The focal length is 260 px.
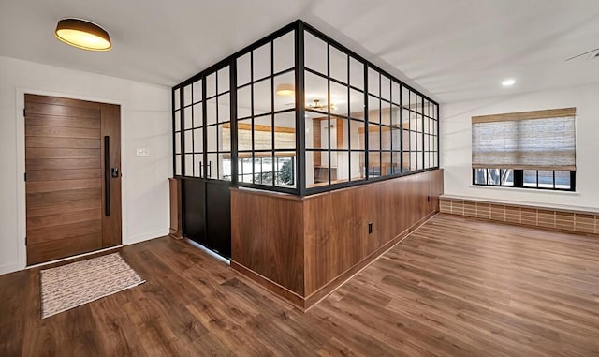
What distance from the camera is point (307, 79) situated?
3.72 metres

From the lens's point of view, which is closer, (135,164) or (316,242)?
(316,242)

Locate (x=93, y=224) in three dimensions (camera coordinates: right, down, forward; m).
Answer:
(-2.80, 0.62, 3.50)

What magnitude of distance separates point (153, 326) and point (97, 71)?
10.6 feet

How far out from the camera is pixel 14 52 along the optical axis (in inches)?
108

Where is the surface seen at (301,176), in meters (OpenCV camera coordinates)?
(0.02, -0.02, 2.16)

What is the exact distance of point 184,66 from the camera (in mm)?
3229

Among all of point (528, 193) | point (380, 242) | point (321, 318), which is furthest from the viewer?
point (528, 193)

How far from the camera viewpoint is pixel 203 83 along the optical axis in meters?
3.44

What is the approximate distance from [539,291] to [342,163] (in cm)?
503

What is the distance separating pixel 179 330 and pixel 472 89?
5242mm

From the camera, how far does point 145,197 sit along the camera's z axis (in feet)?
12.9

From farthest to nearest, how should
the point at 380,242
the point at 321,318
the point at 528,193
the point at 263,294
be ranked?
the point at 528,193 → the point at 380,242 → the point at 263,294 → the point at 321,318

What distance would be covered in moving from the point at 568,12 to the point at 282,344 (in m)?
3.32

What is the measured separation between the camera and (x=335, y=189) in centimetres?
256

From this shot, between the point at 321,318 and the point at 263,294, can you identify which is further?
the point at 263,294

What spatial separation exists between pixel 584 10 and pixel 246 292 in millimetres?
3635

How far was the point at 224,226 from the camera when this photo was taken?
3184 millimetres

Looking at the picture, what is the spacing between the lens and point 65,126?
3246mm

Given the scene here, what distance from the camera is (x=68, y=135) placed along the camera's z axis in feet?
10.7

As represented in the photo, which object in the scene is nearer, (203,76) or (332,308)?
(332,308)

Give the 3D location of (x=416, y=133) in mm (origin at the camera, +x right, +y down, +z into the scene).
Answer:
(2135, -823, 4727)

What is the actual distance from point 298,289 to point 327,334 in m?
0.45
